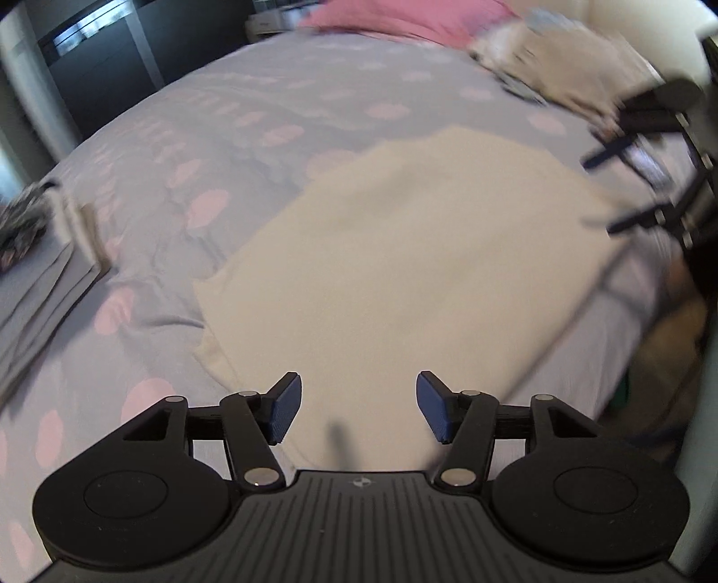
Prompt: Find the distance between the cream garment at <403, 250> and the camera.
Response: ~304 mm.

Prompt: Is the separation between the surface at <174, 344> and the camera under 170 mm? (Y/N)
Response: N.

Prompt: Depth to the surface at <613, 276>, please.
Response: ~264 mm.

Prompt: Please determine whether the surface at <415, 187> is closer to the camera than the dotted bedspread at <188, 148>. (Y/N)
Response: Y.

